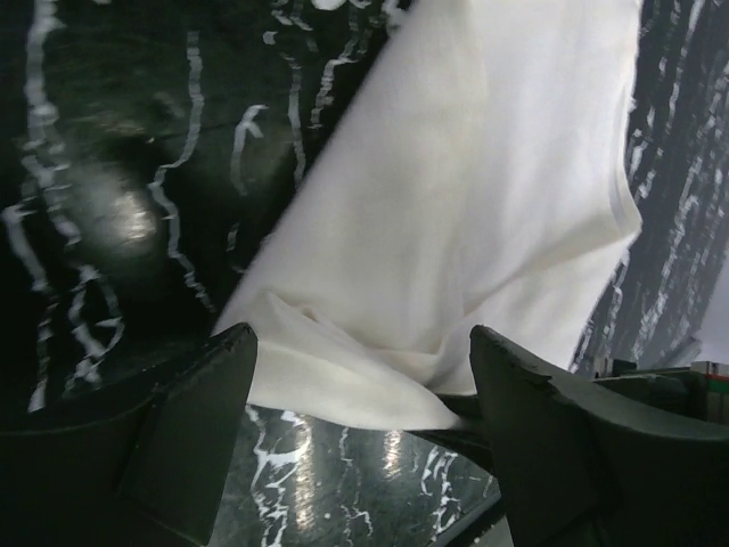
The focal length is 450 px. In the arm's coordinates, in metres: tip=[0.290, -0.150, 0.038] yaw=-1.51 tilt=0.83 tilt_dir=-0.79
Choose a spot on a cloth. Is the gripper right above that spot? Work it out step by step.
Cloth: pixel (464, 202)
Going straight down, the gripper lands at: (317, 309)
Offset right in the picture ~ 0.080 m
Offset up in the picture ~ 0.032 m
Picture right, in the arm's axes = (cos(yaw), sin(yaw)) = (cos(-1.51), sin(-1.51)) = (0.061, -0.998)
Picture up, in the arm's axes = (-sin(yaw), cos(yaw)) = (0.998, 0.061)
Move = offset right * picture right + offset up * picture up = 0.080 * (0.061, -0.998) + 0.032 * (0.998, 0.061) = (0.037, -0.078) m
Target = tip + move = (0.290, -0.150) + (0.037, -0.078) = (0.327, -0.228) m
Length of the move = sqrt(0.037**2 + (-0.078)**2) = 0.086 m
Lined up (within 0.02 m)? 0.086 >= 0.02, so no
